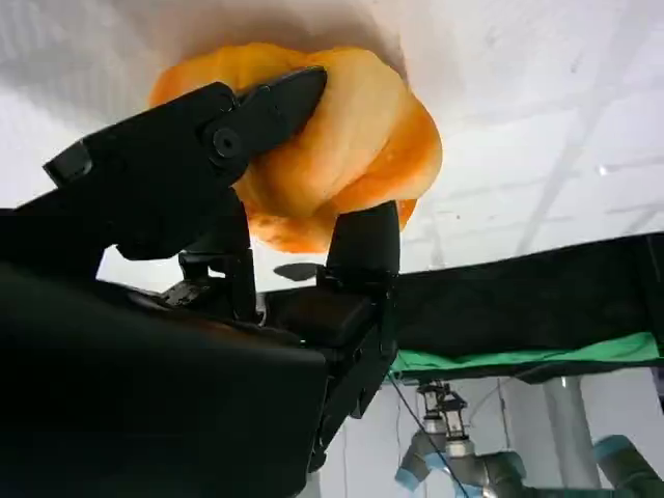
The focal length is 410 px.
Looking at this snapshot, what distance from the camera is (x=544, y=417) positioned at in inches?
54.82

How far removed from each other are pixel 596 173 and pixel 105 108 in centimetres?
28.6

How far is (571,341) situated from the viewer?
67.2 cm

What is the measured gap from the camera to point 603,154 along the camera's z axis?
0.783 ft

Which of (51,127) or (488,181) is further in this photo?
(488,181)

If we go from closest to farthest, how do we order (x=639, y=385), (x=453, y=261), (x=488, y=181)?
(x=488, y=181), (x=453, y=261), (x=639, y=385)

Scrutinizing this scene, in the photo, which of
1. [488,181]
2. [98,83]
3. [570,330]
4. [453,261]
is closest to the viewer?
[98,83]

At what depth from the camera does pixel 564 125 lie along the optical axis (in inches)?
8.06

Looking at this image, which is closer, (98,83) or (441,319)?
(98,83)

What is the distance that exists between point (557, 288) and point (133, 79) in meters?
0.699

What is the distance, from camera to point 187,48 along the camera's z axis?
0.147 meters

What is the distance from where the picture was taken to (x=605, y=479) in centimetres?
124.2

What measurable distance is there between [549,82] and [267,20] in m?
0.120

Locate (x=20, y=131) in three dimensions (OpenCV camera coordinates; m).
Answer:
(-0.144, -0.056, 0.186)

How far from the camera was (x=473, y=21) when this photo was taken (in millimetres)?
139

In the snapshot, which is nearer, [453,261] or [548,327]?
[453,261]

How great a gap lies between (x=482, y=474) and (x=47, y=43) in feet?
3.863

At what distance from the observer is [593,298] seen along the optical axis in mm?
671

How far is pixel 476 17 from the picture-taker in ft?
0.451

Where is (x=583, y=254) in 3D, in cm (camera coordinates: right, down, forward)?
(41.9, 0.3, 67.4)

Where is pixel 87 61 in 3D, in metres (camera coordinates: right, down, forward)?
(-0.091, -0.071, 0.149)

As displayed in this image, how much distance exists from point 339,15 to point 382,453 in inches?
62.82

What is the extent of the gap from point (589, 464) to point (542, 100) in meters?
1.544
